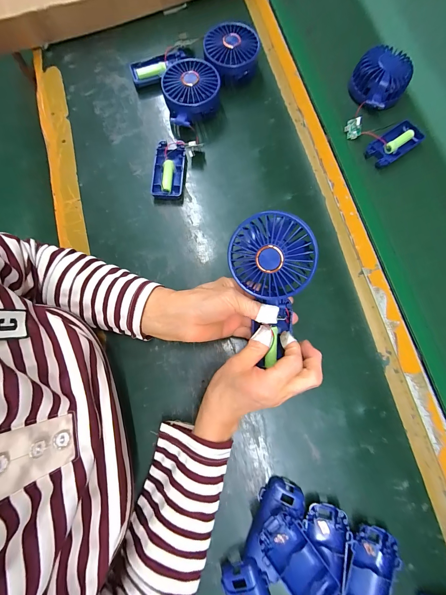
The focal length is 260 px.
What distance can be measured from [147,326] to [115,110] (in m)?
0.39

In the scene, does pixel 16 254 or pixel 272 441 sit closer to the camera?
pixel 16 254

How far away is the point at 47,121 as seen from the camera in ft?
1.42

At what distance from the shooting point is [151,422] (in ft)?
1.06

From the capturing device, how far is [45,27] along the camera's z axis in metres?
0.44

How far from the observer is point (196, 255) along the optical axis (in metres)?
0.38

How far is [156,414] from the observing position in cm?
32.7

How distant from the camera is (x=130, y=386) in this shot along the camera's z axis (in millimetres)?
337

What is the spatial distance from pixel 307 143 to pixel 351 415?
397 millimetres

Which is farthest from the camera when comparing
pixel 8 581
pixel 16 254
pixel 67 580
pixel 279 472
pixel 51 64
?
pixel 51 64

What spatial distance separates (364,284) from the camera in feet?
1.19

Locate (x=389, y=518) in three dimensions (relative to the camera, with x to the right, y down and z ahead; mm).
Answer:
(191, 253, 301)

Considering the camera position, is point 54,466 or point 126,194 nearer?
point 54,466

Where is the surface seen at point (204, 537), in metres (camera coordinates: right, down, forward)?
(-0.018, 0.228, 0.251)

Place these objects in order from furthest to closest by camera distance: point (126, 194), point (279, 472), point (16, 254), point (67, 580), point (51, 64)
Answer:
point (51, 64) → point (126, 194) → point (279, 472) → point (16, 254) → point (67, 580)

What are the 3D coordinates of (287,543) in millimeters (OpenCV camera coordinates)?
(68, 261, 280)

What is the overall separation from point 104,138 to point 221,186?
20.9cm

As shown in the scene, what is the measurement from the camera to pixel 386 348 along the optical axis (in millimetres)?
343

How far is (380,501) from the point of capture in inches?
12.09

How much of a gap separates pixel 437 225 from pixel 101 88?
619 millimetres

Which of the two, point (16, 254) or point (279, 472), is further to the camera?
point (279, 472)

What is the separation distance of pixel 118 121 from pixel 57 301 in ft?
1.05

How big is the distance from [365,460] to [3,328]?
395 mm
